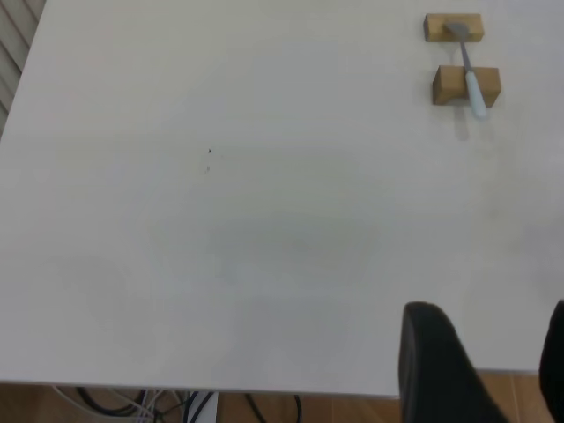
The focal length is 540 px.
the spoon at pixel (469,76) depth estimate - 54.8cm.
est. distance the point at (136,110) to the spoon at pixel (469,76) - 34.8cm.
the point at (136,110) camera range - 58.3cm.
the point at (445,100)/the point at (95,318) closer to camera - The point at (95,318).
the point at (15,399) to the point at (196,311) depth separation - 72.0cm.
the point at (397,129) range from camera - 56.6cm.
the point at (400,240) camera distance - 51.1cm.
